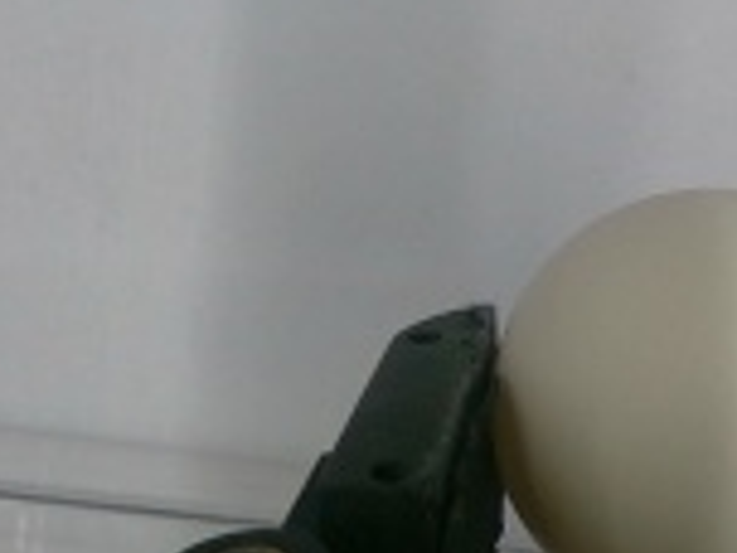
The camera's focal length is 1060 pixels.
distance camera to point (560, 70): 26.8 cm
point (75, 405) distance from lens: 32.2 cm
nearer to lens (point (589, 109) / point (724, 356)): point (724, 356)
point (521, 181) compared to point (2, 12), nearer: point (521, 181)
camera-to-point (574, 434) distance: 7.5 cm
